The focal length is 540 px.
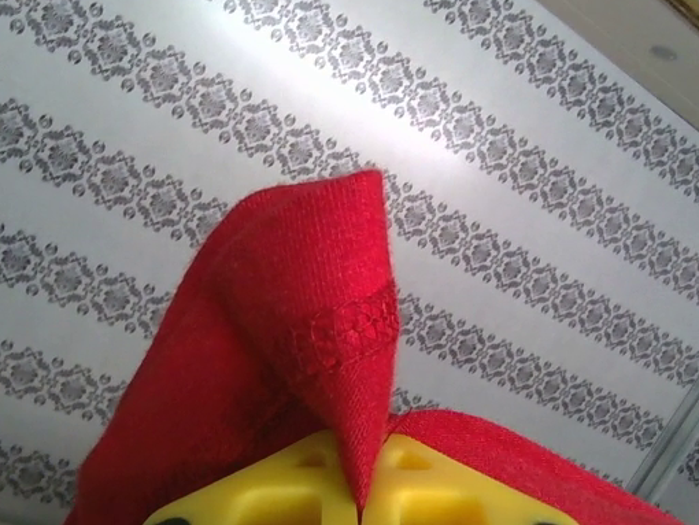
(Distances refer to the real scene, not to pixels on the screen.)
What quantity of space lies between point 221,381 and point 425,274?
2.258ft

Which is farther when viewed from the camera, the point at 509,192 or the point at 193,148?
the point at 509,192

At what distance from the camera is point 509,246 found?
78.7 centimetres

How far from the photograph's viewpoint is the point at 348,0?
646 millimetres

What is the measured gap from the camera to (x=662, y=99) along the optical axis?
0.784 m

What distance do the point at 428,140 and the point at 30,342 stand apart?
562 millimetres

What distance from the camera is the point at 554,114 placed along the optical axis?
0.750 meters

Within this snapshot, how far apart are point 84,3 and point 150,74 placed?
0.309 ft

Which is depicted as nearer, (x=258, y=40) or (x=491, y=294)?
(x=258, y=40)

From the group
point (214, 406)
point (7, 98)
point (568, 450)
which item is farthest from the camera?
point (568, 450)

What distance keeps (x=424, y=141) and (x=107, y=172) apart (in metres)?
0.394

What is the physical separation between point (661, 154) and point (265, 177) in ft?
1.953

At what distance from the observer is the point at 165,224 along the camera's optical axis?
26.10 inches

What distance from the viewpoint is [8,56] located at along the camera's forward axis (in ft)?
1.891

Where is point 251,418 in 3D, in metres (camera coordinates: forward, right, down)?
(0.091, -0.016, 0.026)

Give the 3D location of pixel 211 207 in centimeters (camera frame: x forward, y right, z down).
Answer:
(67.2, -17.1, -6.8)

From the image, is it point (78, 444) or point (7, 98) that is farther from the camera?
point (78, 444)

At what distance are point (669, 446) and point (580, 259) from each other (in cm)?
40.8

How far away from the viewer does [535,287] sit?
0.815m

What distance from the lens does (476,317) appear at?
0.804m

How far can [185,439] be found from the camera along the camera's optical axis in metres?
0.093

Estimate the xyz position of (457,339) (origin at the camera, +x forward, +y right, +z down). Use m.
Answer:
(0.806, 0.161, 0.115)

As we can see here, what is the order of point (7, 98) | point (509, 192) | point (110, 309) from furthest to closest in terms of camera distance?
point (509, 192) > point (110, 309) > point (7, 98)
